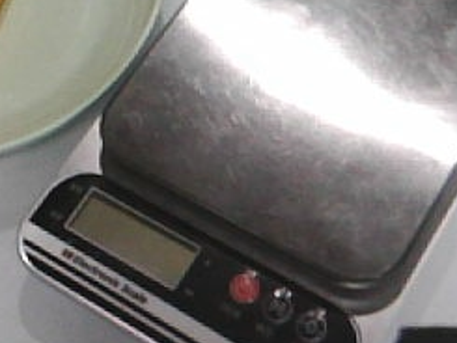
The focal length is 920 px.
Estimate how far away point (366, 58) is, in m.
0.38
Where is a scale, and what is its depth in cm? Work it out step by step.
Pixel: (256, 192)
Edge pixels: (138, 62), (428, 242)
Apparent span = sqrt((428 - 138)**2 + (242 - 62)**2) = 341 px
Actual span ~ 13.9 cm
Depth = focal length * actual span / apparent span = 920 * 13.9 / 341 = 37.5 cm
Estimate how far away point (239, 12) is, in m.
0.40
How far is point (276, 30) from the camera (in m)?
0.40
